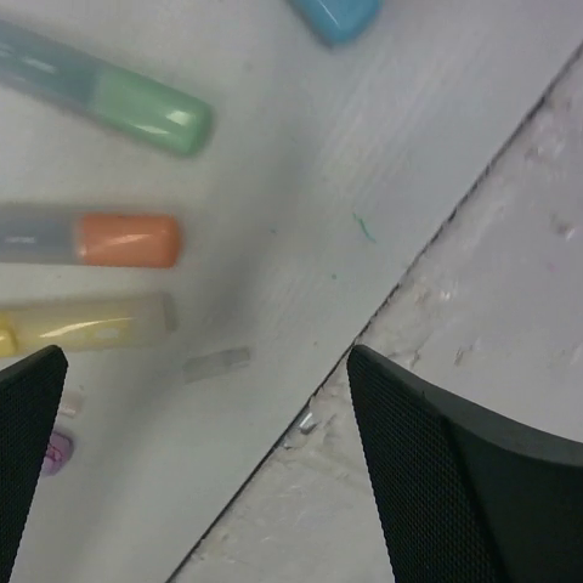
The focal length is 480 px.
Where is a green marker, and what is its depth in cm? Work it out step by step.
Pixel: (27, 61)
Edges: (55, 104), (77, 50)
Size in the image = sqrt((77 - 55)**2 + (104 - 50)**2) = 58 px
Physical size ~ 2.3 cm
Depth = focal length * physical size / size in the image = 480 * 2.3 / 58 = 19.0 cm
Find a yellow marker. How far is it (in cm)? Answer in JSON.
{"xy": [102, 324], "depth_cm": 22.7}
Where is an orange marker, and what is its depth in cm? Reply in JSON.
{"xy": [13, 233], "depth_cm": 21.0}
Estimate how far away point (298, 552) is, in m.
0.284
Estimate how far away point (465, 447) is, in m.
0.077
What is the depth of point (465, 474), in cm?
7.6
